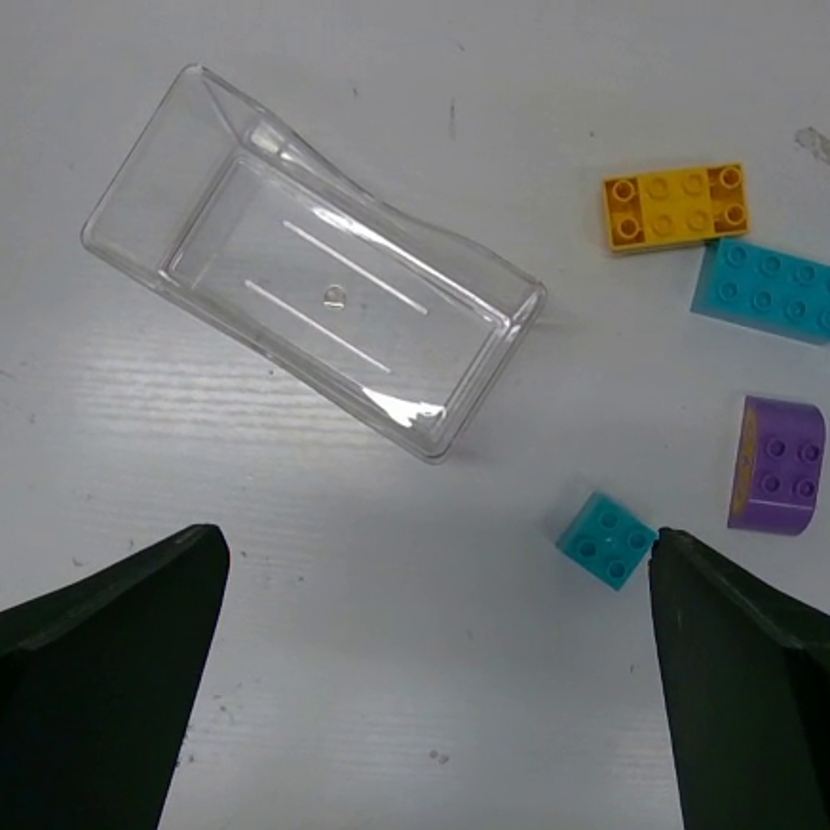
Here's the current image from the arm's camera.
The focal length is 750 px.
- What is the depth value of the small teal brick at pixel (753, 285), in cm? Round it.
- 33 cm.
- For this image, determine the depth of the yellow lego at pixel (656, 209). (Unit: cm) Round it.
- 32 cm.
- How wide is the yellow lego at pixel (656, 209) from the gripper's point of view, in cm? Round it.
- 3 cm.
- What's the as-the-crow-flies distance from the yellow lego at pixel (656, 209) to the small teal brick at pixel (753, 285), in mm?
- 54 mm.
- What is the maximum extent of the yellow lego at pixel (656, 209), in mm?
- 62 mm.
